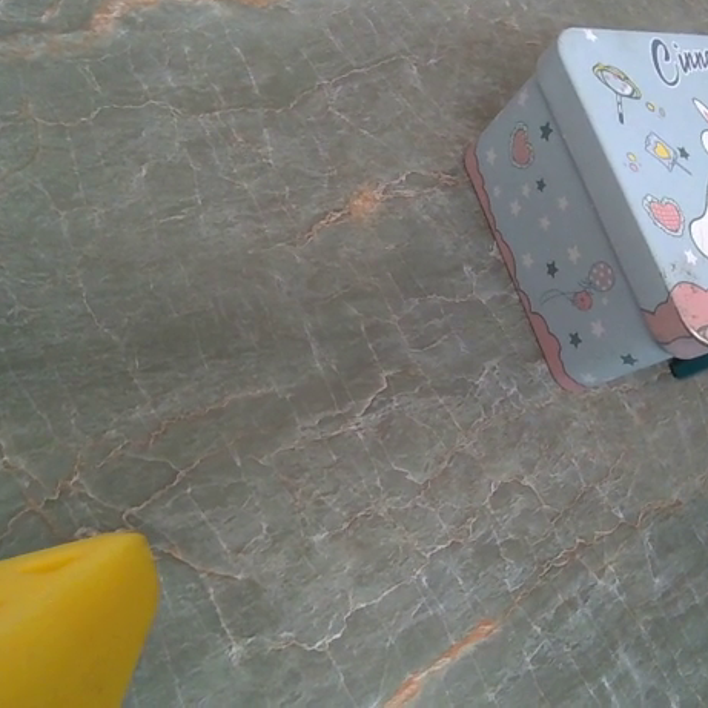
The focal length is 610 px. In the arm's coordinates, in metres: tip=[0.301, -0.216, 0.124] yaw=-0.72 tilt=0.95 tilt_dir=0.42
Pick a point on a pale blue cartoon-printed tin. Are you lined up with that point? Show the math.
Pale blue cartoon-printed tin: pixel (668, 185)
Where the gripper would land if lowered vertically: (271, 575)
Gap right in the picture ≈ 0.111 m
Gap up in the picture ≈ 0.131 m
Picture right, in the arm's axes = (cos(yaw), sin(yaw)) = (cos(-0.72), sin(-0.72)) = (0.752, -0.659)
Picture up, in the arm's axes = (-sin(yaw), cos(yaw)) = (0.659, 0.752)
Move = gap right * picture right + gap up * picture up = 0.111 * (0.752, -0.659) + 0.131 * (0.659, 0.752) = (0.170, 0.025) m
New position = tip + move = (0.301, -0.216) + (0.170, 0.025) = (0.471, -0.191) m
Length of the move = sqrt(0.170^2 + 0.025^2) = 0.172 m
Lined up (within 0.02 m)? 0.172 >= 0.02, so no
